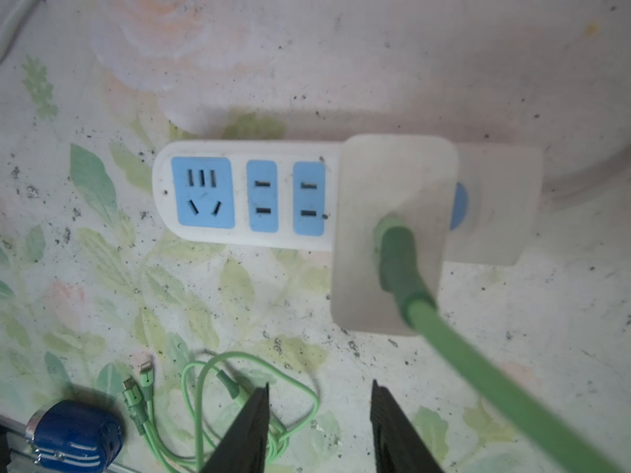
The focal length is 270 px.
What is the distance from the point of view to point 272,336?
0.195 m

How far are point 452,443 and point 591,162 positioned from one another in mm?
195

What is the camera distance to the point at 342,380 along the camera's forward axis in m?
0.195

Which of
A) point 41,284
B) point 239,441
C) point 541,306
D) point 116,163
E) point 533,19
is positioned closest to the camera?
point 239,441

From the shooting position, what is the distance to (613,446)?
0.171 m

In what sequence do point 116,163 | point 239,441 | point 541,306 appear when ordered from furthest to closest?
1. point 116,163
2. point 541,306
3. point 239,441

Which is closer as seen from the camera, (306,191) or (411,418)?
(306,191)

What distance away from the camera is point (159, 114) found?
0.171 meters

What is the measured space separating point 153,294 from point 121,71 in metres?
0.141

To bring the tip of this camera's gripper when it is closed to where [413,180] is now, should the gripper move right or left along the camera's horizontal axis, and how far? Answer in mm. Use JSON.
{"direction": "right", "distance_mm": 27}

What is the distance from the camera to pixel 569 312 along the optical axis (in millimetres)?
156

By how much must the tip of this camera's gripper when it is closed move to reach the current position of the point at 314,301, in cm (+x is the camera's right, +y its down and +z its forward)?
(-0.3, -1.2, 9.0)

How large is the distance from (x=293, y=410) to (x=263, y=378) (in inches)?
1.37

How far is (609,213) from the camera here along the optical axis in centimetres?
14.0

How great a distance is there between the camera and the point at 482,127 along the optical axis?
142 mm

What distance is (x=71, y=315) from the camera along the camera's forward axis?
0.736 feet

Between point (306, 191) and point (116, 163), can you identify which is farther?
point (116, 163)

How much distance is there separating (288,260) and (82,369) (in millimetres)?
223

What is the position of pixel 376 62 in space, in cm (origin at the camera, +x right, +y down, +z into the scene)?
(3.2, -8.6, 14.4)

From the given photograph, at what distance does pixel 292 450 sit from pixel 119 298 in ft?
0.602

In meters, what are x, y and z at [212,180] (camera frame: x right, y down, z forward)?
(-0.055, -0.028, 0.144)

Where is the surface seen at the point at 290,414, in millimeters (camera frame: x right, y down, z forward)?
(-20, 134, 210)

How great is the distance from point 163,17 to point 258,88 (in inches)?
2.54

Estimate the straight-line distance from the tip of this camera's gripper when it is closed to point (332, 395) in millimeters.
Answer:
123

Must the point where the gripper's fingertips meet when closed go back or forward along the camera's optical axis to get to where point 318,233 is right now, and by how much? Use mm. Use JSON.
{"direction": "forward", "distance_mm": 47}

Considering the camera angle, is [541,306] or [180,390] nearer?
[541,306]

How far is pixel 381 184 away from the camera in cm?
7.9
